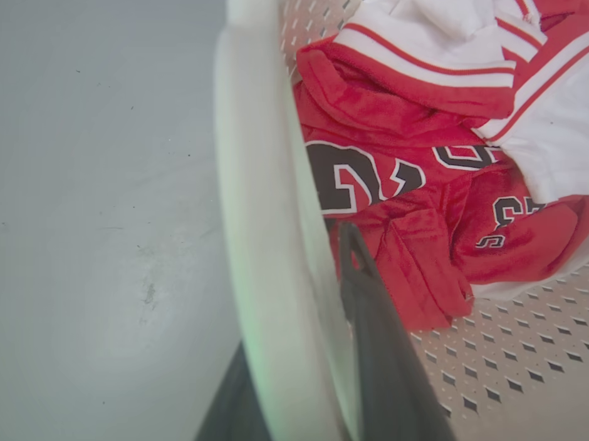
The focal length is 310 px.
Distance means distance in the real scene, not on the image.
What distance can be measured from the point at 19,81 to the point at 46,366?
279 mm

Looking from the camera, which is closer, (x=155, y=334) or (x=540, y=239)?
(x=540, y=239)

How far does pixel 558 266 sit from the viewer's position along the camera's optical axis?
0.725 feet

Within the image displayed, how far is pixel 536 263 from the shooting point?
222 mm

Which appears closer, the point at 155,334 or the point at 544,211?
the point at 544,211

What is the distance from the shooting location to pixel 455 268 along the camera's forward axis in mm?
221

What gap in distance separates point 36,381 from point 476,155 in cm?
47.3

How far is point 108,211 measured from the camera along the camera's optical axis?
317mm

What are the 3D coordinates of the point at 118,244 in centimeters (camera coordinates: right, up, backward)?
(-17.0, -2.3, -32.0)

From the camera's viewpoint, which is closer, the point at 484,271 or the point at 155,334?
the point at 484,271

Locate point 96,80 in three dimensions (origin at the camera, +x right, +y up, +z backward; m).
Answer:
(-0.177, 0.127, -0.291)

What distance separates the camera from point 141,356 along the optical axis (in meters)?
0.291

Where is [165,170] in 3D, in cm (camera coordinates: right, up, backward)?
(-12.4, 4.9, -31.4)

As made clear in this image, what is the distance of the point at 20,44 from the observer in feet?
0.914

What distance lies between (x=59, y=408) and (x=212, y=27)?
392mm

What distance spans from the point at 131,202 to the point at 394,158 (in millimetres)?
253

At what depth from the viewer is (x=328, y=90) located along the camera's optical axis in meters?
0.199

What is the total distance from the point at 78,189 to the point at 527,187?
0.390 m

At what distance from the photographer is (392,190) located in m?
0.205

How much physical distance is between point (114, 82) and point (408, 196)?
279mm

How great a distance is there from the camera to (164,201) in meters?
0.317
